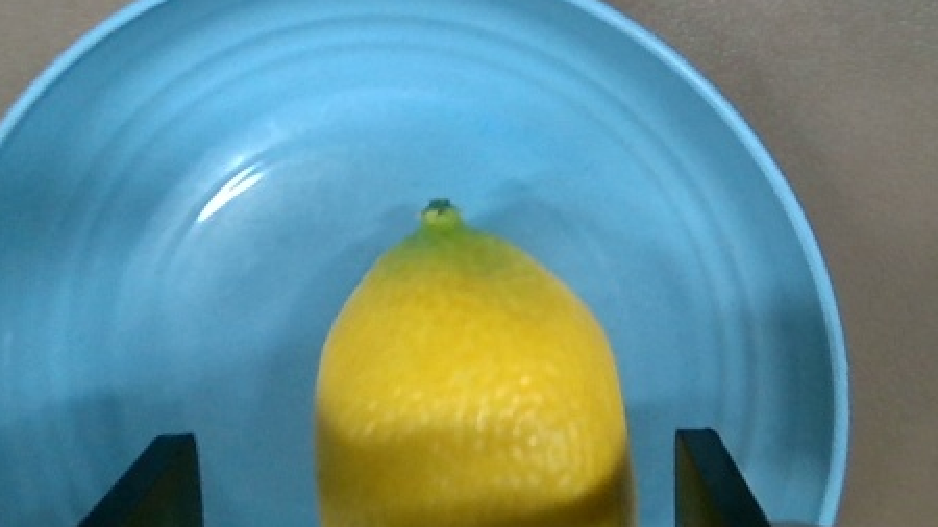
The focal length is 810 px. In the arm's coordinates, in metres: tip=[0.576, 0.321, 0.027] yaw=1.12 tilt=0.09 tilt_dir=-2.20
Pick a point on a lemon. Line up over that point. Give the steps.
Lemon: at (476, 494)
Spot straight below the gripper: (439, 442)
Offset right in the picture ≈ 0.012 m
Offset up in the picture ≈ 0.009 m (measured parallel to the ground, though from here the point appears below the landing spot)
Picture right, in the arm's axes = (cos(yaw), sin(yaw)) = (cos(1.12), sin(1.12)) = (0.436, 0.900)
Picture up, in the arm's axes = (-sin(yaw), cos(yaw)) = (-0.900, 0.436)
Move = offset right * picture right + offset up * picture up = 0.012 * (0.436, 0.900) + 0.009 * (-0.900, 0.436) = (-0.003, 0.015) m
New position = tip + move = (0.576, 0.321) + (-0.003, 0.015) = (0.573, 0.336) m
Distance to move = sqrt((-0.003)^2 + 0.015^2) = 0.015 m
Lined up before the move (within 0.02 m)? 0.015 < 0.02, so yes
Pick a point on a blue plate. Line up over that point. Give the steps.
Blue plate: at (165, 223)
Spot straight below the gripper: (439, 442)
Offset right in the picture ≈ -0.063 m
Offset up in the picture ≈ 0.042 m
Picture right, in the arm's axes = (cos(yaw), sin(yaw)) = (cos(1.12), sin(1.12)) = (0.436, 0.900)
Picture up, in the arm's axes = (-sin(yaw), cos(yaw)) = (-0.900, 0.436)
Move = offset right * picture right + offset up * picture up = -0.063 * (0.436, 0.900) + 0.042 * (-0.900, 0.436) = (-0.065, -0.038) m
New position = tip + move = (0.576, 0.321) + (-0.065, -0.038) = (0.511, 0.283) m
Distance to move = sqrt((-0.065)^2 + (-0.038)^2) = 0.075 m
Lined up before the move (within 0.02 m)? 0.075 >= 0.02, so no
